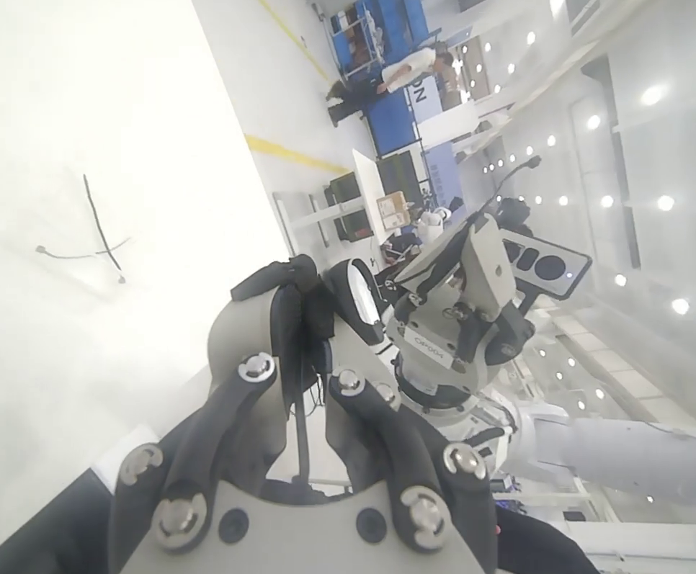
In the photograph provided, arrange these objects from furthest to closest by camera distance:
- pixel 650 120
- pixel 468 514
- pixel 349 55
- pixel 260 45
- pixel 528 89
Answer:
pixel 528 89 > pixel 349 55 > pixel 650 120 > pixel 260 45 > pixel 468 514

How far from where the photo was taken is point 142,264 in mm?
302

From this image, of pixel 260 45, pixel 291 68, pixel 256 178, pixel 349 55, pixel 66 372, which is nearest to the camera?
pixel 66 372

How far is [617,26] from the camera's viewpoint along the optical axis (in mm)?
4595

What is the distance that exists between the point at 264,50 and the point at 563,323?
19.663 ft

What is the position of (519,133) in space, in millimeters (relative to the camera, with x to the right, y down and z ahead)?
(2972, -2710, 6239)

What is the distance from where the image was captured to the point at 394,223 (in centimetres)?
241.4

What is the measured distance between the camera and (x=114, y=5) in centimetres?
35.5

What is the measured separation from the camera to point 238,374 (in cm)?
8.8

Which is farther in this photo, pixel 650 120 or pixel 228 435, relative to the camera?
pixel 650 120

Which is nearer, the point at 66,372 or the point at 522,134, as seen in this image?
the point at 66,372

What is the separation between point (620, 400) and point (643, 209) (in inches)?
101.05

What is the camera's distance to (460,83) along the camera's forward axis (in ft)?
20.126

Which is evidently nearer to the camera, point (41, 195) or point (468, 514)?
point (468, 514)

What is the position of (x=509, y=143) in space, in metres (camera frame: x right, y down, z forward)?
(2.828, -2.561, 6.286)

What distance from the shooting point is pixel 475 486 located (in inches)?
2.80

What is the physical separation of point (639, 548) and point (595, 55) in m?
6.339

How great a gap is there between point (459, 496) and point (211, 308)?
14.52 inches

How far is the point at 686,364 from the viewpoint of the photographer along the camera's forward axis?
4.454m

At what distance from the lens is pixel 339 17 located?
16.430 ft

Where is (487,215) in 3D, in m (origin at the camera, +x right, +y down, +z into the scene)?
(0.062, -0.032, 0.158)

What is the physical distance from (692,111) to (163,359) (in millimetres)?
5702

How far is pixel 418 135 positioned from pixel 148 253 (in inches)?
242.14
